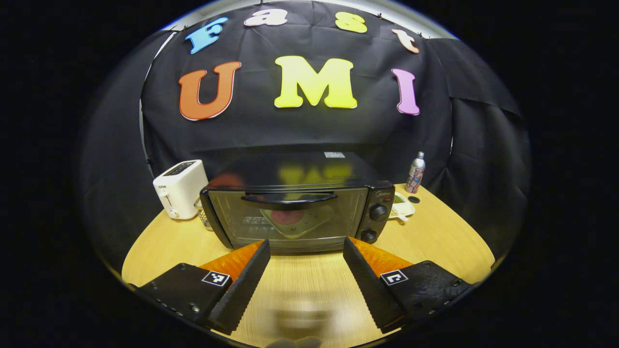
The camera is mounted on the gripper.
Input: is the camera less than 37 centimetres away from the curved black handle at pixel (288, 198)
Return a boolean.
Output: true
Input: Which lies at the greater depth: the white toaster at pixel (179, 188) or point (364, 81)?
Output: point (364, 81)
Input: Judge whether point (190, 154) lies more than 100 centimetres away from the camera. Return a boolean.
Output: false
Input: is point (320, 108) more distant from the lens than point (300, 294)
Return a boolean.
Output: true
